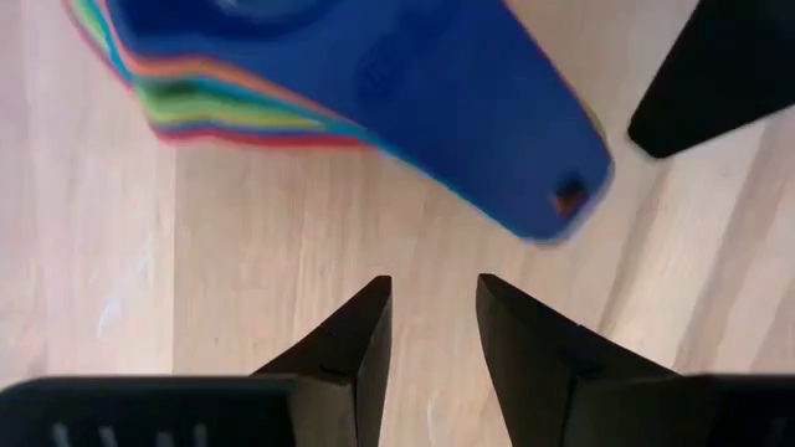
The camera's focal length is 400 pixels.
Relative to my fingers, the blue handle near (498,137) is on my right.
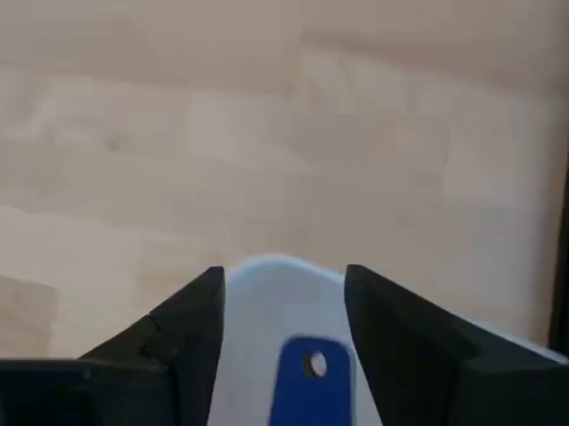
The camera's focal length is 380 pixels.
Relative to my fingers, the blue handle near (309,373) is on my right.
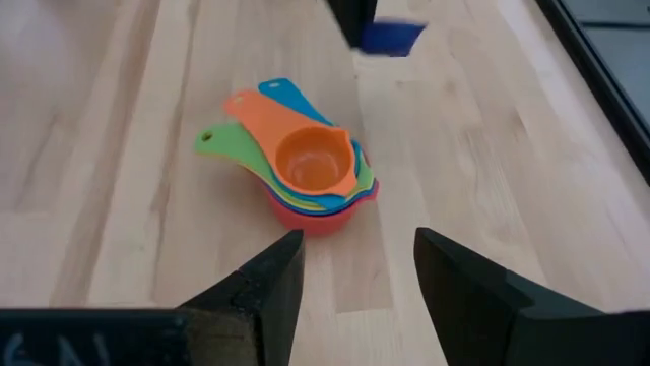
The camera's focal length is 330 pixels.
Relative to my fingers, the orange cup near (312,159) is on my left.
